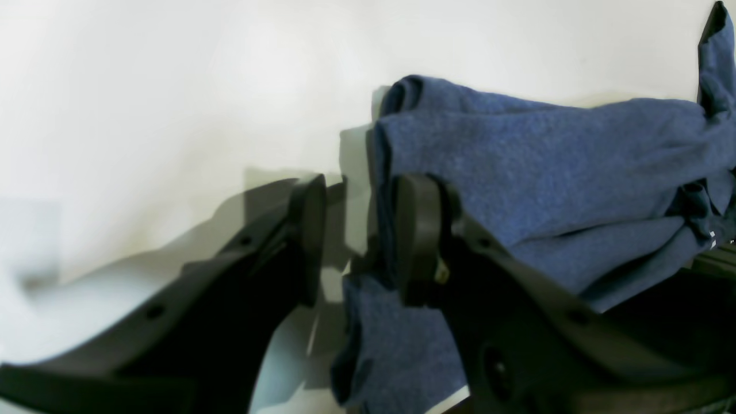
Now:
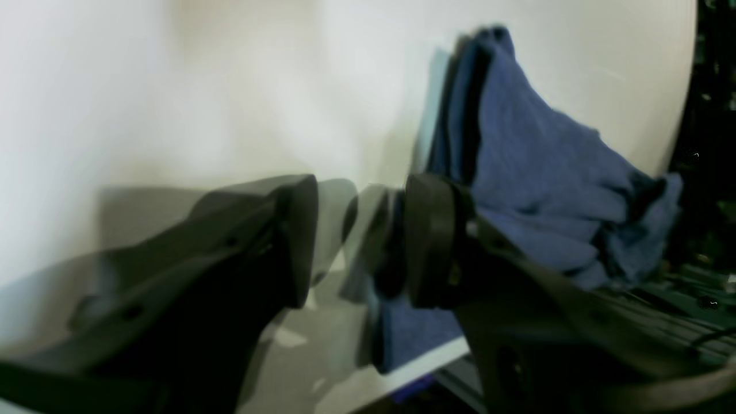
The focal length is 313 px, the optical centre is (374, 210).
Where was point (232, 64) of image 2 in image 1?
[127, 233]
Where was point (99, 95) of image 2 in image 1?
[25, 304]
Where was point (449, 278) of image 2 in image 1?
on the gripper
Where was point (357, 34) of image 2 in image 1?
[248, 149]
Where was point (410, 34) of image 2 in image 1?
[311, 119]
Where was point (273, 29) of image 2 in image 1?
[155, 187]
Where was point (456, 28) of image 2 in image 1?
[368, 86]
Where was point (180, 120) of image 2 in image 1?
[98, 296]
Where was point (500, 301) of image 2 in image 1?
on the gripper
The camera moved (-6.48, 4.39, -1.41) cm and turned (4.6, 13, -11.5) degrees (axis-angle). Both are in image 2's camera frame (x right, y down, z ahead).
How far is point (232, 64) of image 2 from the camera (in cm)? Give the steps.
In image 1: (127, 233)
Lens distortion: small
Corrected for the turn = (127, 233) rotated by (-4.6, -13, 11.5) degrees = (-20, 196)
Disparity in x = -20 − 232 = -252 px
Pixels from centre = -20 − 374 = -394 px
Depth = (focal length × move right − pixels from centre × move ahead) / disparity = (313 × (-6.48) − (-394) × (-1.41)) / (-252) = (-2028.24 − 555.54) / (-252) = -2583.78 / (-252) = 10.3 cm
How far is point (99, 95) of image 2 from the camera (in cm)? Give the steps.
In image 1: (25, 304)
Lens distortion: too large to triangulate
Estimated depth ≈ 8.5 cm
